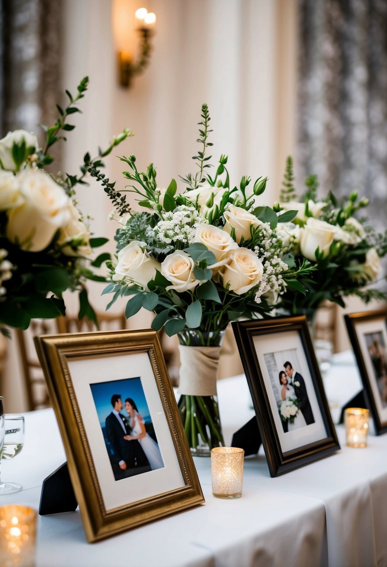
Between the framed wedding photo @ x=118, y=428 and the floral bouquet @ x=200, y=268, the one that would be longer end to end is the floral bouquet.
The longest side of the photo of bride and groom @ x=126, y=428 is approximately 0.12 meters.
From the camera's viewpoint, the closer of the white photo mat @ x=96, y=435 and the burlap ribbon wrap is the white photo mat.
Measured across, the floral bouquet @ x=200, y=268 comes to 0.30 meters.
In the real world, the longest dimension of the white photo mat @ x=96, y=435 is about 0.19 meters.
